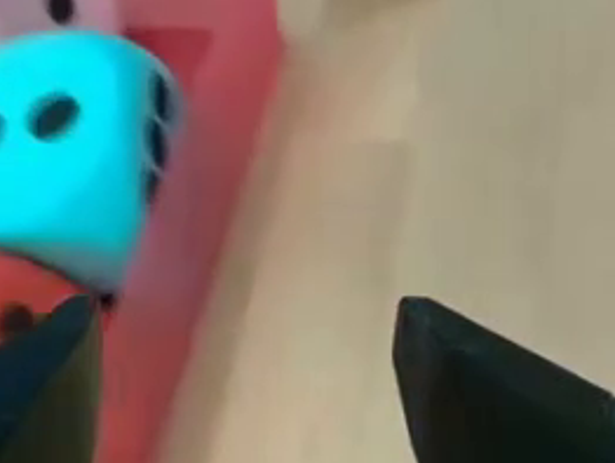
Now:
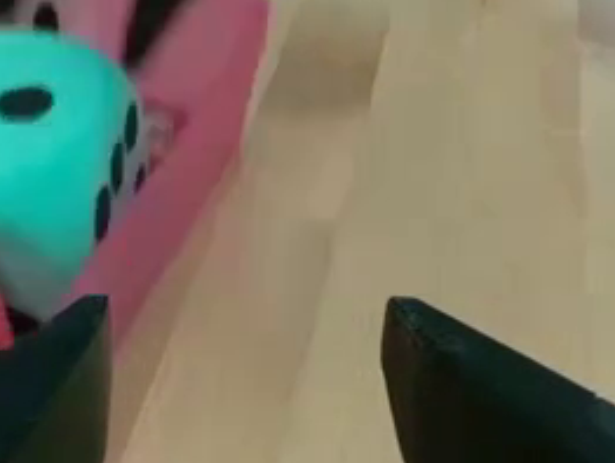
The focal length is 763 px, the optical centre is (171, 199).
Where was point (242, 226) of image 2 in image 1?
[312, 158]
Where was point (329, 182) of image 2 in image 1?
[400, 87]
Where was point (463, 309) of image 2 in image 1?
[551, 211]
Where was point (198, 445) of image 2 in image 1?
[282, 396]
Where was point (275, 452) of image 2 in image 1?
[355, 395]
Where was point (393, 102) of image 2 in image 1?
out of view
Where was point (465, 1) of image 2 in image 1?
out of view
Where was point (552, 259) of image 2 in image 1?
out of view
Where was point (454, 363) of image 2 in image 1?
on the gripper
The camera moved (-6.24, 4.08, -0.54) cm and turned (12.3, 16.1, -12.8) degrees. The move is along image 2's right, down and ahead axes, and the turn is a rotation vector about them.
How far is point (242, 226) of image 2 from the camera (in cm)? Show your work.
Match in image 1: (312, 158)
Lens distortion: small
With the camera's turn undone = (312, 158) rotated by (-12.3, -16.1, 12.8) degrees = (84, 331)
Disparity in x = 84 − 242 = -158 px
Pixels from centre = 84 − 171 = -87 px
Depth = (focal length × move right − pixels from centre × move ahead) ÷ disparity = (763 × (-6.24) − (-87) × (-0.54)) ÷ (-158) = (-4761.12 − 46.98) ÷ (-158) = -4808.1 ÷ (-158) = 30.4 cm
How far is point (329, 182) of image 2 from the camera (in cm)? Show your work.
Match in image 1: (400, 87)
Lens distortion: small
With the camera's turn undone = (400, 87) rotated by (-12.3, -16.1, 12.8) degrees = (180, 280)
Disparity in x = 180 − 329 = -149 px
Pixels from centre = 180 − 171 = 9 px
Depth = (focal length × move right − pixels from centre × move ahead) ÷ disparity = (763 × (-6.24) − 9 × (-0.54)) ÷ (-149) = (-4761.12 − (-4.86)) ÷ (-149) = -4756.26 ÷ (-149) = 31.9 cm
